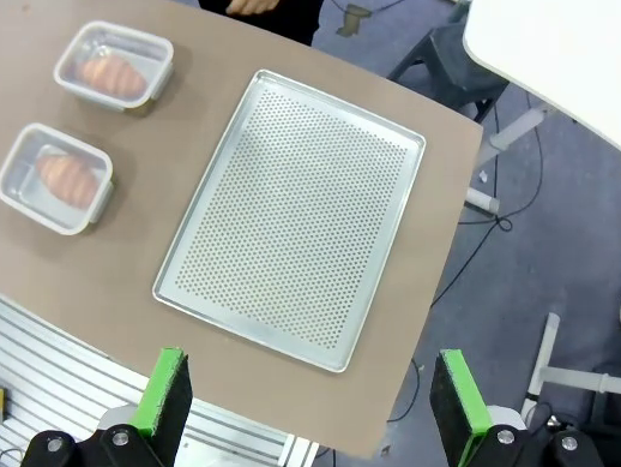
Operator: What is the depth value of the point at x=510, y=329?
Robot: 1.578 metres.
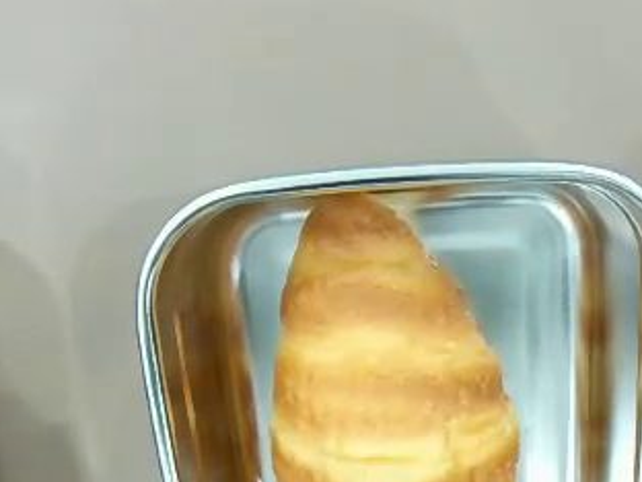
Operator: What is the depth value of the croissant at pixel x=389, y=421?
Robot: 0.177 metres.
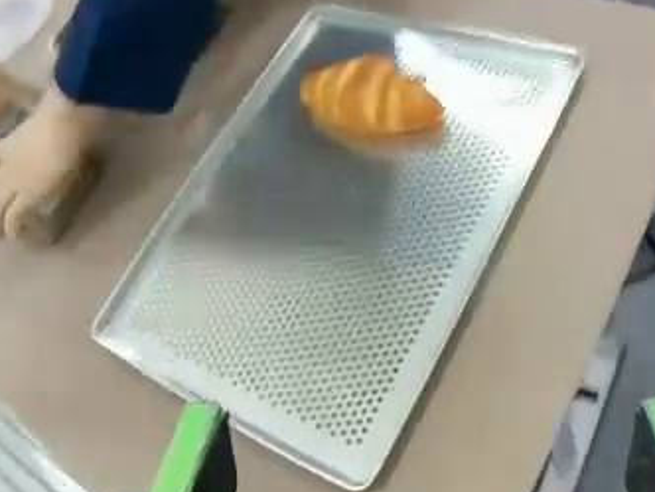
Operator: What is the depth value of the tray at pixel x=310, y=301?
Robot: 0.573 metres.
